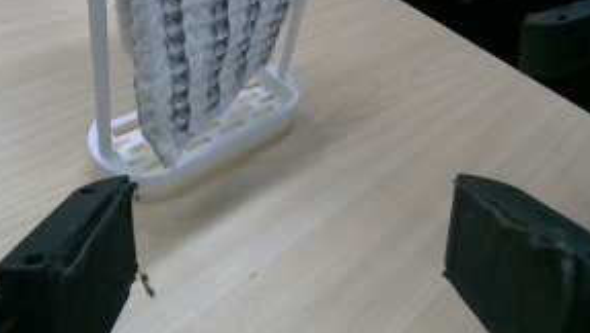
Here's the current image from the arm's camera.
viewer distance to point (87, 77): 0.334m
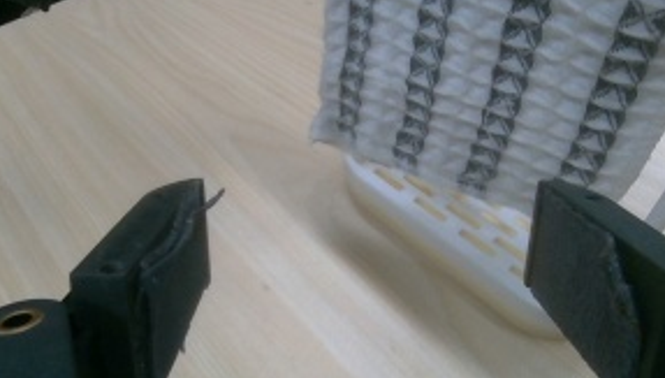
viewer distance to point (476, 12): 0.176m
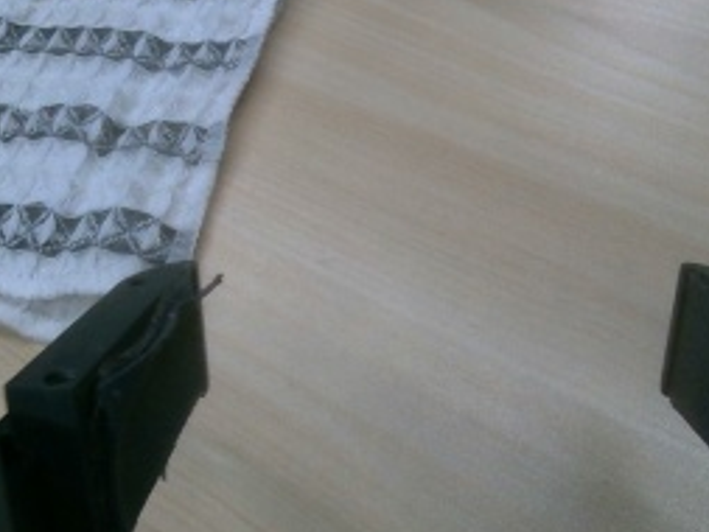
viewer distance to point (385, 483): 0.122m
